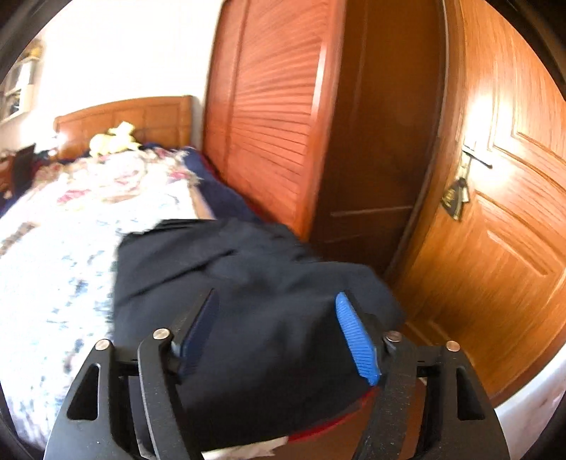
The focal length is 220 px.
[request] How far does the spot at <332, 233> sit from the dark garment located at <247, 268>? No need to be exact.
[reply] approx. 406 mm
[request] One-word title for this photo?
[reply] Bedroom
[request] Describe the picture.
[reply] Black grippers hold a piece of dark fabric in a bedroom with a floral-covered bed and an open wooden door with keys hanging from it.
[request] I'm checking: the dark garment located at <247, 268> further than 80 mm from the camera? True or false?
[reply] true
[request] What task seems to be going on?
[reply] handling dark fabric
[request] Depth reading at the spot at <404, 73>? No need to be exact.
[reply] approx. 397 mm
